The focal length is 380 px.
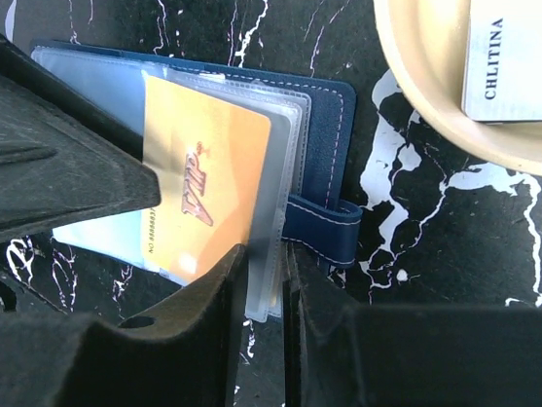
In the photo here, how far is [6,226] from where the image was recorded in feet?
0.383

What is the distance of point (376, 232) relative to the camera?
0.449ft

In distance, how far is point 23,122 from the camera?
0.112 meters

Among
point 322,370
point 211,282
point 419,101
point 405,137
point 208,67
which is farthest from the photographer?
point 208,67

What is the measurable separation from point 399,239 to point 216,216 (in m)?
0.070

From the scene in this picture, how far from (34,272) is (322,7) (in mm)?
248

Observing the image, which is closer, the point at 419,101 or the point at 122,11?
the point at 419,101

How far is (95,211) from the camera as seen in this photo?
0.127m

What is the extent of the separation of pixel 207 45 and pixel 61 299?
20.0cm

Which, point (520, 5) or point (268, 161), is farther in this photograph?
point (268, 161)

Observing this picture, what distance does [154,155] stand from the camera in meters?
0.156

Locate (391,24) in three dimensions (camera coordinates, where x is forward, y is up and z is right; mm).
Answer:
(75, 35, 24)

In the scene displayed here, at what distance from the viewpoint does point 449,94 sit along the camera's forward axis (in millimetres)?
97

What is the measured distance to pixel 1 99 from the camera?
108mm

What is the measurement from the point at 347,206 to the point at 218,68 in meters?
0.070

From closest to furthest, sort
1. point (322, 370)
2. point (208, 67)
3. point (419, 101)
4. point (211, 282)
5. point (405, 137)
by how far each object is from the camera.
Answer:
point (322, 370) → point (419, 101) → point (211, 282) → point (405, 137) → point (208, 67)

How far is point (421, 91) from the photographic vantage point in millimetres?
77

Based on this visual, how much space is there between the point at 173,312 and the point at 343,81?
0.090 m

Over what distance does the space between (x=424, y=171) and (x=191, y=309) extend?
0.085 meters

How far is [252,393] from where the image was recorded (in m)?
0.196

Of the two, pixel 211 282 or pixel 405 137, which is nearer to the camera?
pixel 211 282

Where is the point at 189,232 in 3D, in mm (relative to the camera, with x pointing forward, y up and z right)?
(162, -12, -34)

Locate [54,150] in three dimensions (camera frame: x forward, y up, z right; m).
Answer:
(0.117, 0.016, -0.066)
